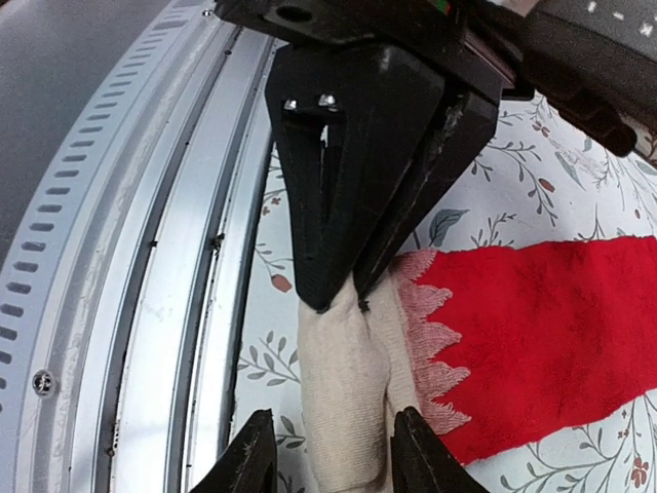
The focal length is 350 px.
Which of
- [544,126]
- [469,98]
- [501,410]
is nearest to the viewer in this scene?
[469,98]

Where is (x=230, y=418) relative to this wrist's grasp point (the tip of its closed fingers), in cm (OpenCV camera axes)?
(-3.6, 0.8, 1.4)

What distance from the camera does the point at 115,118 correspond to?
0.558ft

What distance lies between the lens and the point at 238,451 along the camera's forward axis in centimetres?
6.9

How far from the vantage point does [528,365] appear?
0.114m

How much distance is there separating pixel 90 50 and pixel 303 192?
25.6cm

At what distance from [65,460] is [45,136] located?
0.185 meters

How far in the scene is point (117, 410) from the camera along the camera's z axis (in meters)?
0.102

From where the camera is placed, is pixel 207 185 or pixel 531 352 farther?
pixel 207 185

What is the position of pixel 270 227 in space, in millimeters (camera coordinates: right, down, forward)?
(-25, -7, 145)

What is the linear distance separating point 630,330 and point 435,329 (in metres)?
0.108

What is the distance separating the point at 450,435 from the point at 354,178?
0.290 ft

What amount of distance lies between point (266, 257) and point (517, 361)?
107mm

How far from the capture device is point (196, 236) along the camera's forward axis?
140 millimetres

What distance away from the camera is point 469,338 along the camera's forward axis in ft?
0.385

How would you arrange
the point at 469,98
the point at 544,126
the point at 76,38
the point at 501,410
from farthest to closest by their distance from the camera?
the point at 76,38, the point at 544,126, the point at 501,410, the point at 469,98

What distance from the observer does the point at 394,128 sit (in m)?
0.077

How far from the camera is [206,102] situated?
7.14 inches

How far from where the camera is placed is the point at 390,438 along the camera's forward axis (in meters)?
0.090

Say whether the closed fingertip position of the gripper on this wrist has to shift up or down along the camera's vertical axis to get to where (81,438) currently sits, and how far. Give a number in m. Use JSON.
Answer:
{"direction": "down", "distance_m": 0.020}

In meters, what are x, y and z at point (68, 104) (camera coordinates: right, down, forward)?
(-0.176, -0.094, 0.177)

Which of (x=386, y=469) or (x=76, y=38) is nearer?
(x=386, y=469)

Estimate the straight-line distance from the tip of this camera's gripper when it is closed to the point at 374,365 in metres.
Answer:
0.021

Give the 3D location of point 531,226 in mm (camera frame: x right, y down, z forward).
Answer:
(102, -9, 157)

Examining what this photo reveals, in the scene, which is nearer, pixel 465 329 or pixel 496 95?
pixel 496 95

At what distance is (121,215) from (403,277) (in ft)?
0.412

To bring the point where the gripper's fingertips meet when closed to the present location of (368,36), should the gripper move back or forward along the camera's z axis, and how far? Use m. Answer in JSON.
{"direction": "back", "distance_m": 0.027}
